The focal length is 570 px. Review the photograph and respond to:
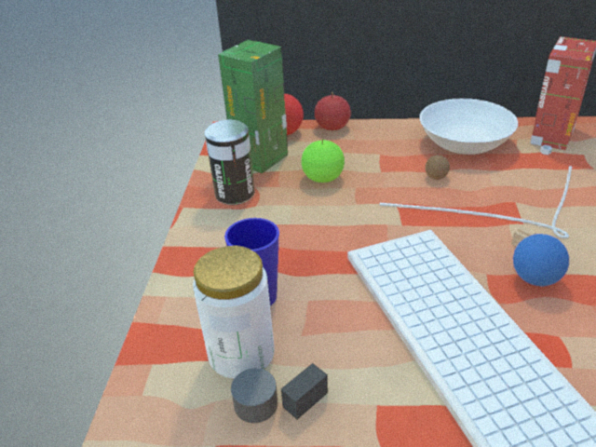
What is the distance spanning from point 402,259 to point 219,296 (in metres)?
0.299

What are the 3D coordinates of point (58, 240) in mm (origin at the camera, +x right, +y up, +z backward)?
(-885, -64, -2113)

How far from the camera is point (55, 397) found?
1552 mm

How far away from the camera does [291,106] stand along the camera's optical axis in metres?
1.051

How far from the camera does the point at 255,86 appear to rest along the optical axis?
89.9cm

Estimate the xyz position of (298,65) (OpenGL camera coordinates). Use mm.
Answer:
(1, 360, -1306)

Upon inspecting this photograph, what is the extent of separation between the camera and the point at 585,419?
0.568 m

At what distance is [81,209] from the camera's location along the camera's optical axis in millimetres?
2272

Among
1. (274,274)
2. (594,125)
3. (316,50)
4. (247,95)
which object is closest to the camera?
(274,274)

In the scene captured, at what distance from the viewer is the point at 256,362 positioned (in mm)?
631

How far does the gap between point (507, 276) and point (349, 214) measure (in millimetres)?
248

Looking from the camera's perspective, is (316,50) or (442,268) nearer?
(442,268)

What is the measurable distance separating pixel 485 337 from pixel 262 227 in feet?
0.964

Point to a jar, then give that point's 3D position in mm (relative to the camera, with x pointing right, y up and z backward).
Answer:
[234,309], at (-64, -86, -574)

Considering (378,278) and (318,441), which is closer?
(318,441)

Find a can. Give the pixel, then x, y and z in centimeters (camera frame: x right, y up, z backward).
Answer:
[230, 161], at (-10.2, 9.4, -86.7)

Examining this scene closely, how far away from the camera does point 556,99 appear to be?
3.167 feet

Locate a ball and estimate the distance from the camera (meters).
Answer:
(437,167), 0.925 meters

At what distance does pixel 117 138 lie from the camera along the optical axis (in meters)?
2.738

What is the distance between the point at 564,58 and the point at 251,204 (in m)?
0.557
